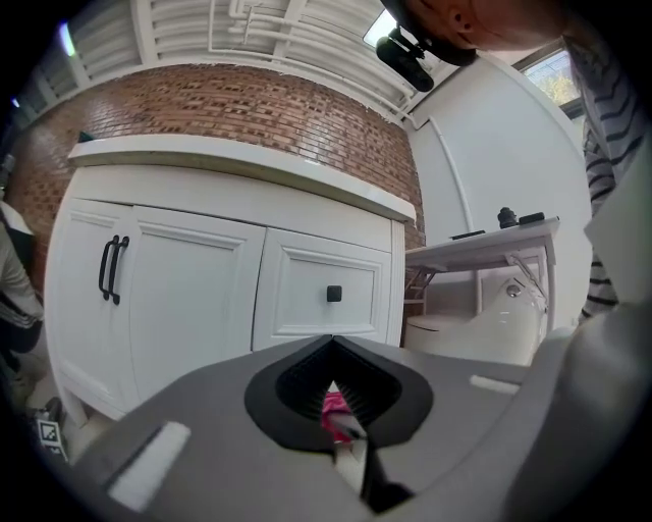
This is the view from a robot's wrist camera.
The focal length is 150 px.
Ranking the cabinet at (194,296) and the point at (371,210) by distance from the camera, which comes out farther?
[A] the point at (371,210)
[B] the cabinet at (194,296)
A

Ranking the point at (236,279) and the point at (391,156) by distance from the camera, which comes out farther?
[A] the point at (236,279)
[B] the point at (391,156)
B

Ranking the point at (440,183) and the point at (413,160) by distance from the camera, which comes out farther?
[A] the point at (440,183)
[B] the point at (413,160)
B

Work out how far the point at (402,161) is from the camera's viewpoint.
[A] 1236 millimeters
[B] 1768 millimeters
A

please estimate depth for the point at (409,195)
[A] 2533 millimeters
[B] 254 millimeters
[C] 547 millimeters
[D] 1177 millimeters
D

